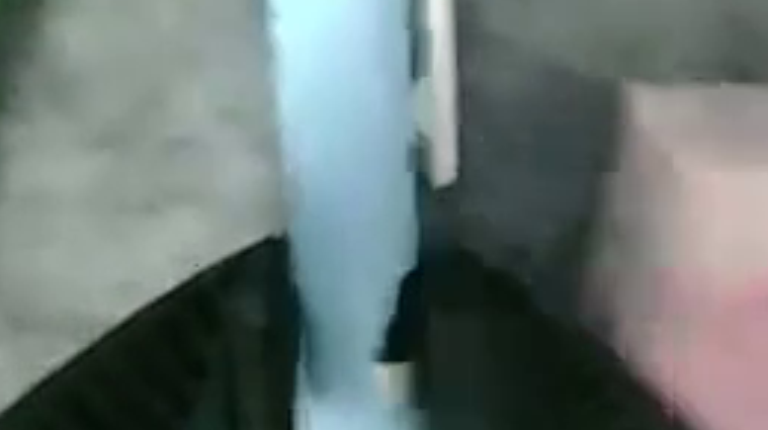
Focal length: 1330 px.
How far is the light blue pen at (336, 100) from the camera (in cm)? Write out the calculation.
True span ≈ 1.5 cm
Edge pixels: (273, 105), (453, 93)
Span in the image = sqrt((453 - 273)^2 + (105 - 93)^2) = 180 px
Distance = focal length * true span / span in the image = 1330 * 1.5 / 180 = 11.1 cm
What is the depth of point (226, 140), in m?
0.12
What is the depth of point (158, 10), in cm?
11.3
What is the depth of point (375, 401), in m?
0.12
